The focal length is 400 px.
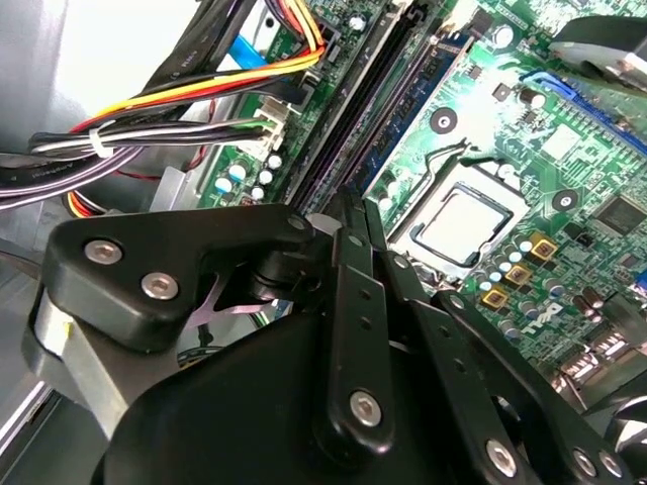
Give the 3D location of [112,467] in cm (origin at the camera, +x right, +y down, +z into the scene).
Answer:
(-2.6, 2.9, 5.0)

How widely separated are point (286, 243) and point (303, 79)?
7.5 cm

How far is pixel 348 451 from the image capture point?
0.061 m

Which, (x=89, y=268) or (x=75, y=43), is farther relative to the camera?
(x=75, y=43)

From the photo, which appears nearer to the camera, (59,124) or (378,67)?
(378,67)

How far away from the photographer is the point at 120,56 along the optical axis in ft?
0.605

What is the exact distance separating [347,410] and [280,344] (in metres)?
0.022

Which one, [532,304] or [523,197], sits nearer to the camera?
[523,197]

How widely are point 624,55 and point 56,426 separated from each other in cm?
28.7

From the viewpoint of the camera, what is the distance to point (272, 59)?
0.555 ft

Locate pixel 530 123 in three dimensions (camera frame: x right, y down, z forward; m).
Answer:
(0.092, -0.051, 0.176)

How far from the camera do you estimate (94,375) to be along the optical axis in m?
0.070

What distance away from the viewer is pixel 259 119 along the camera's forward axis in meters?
0.154

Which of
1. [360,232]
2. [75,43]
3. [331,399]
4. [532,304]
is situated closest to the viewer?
[331,399]

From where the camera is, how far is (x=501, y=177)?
187 mm

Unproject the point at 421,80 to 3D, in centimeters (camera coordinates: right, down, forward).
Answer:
(4.1, -6.6, 16.5)

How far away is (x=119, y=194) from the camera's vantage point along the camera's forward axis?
0.709ft

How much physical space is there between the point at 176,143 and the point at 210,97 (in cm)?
2.1

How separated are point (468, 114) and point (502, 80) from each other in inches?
0.74

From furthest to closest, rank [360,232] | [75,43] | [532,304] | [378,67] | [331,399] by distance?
[532,304] > [75,43] > [378,67] > [360,232] > [331,399]

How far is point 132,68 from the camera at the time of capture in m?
0.187

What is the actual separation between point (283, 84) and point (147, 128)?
0.048 metres

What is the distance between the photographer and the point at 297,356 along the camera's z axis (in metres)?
0.079
